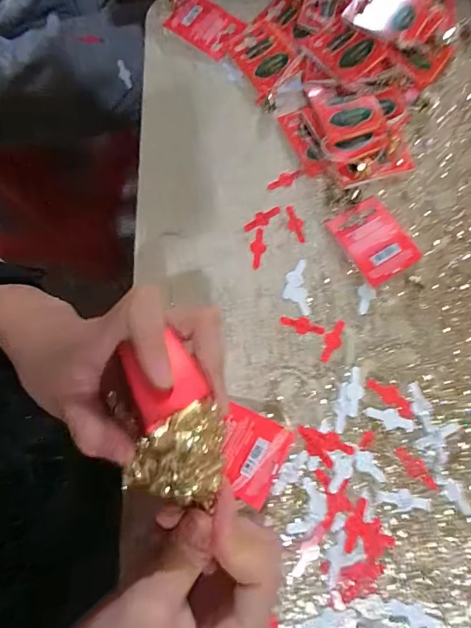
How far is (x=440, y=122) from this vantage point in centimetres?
31.5

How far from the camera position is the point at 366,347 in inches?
11.51

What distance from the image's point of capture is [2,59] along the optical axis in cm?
50.2

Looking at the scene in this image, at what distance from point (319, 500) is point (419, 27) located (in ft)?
1.123

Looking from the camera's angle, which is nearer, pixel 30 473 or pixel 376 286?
pixel 376 286

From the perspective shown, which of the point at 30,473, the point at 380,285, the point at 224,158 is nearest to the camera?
the point at 380,285

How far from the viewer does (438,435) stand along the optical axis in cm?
27.8

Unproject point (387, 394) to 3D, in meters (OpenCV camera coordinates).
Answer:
(0.101, 0.049, 0.285)

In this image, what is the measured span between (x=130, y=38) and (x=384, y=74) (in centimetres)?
32.1

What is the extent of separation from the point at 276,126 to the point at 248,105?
0.097ft

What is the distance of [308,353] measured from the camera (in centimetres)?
29.5

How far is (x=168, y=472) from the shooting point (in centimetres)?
21.6

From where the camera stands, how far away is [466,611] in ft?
0.859

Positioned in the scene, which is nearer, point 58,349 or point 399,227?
point 58,349

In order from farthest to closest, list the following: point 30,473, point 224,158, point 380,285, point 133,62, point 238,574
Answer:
point 133,62 > point 30,473 > point 224,158 > point 380,285 > point 238,574

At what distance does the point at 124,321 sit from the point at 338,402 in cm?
14.5

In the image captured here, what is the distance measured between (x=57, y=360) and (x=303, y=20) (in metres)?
0.321

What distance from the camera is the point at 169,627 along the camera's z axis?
20.9 cm

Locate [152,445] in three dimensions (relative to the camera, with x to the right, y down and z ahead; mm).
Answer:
(-34, 55, 207)

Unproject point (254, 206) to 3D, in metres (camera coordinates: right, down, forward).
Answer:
(0.017, -0.083, 0.318)

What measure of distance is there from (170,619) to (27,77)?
535mm

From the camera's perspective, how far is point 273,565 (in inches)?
8.58

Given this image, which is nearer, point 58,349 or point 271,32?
point 58,349
